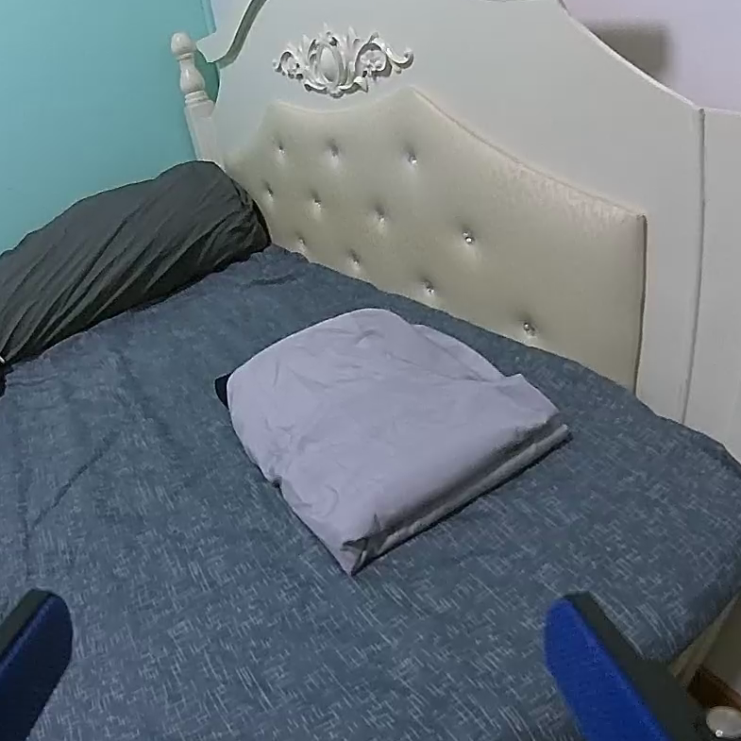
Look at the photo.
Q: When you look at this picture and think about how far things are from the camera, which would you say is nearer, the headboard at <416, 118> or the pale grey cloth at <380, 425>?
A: pale grey cloth
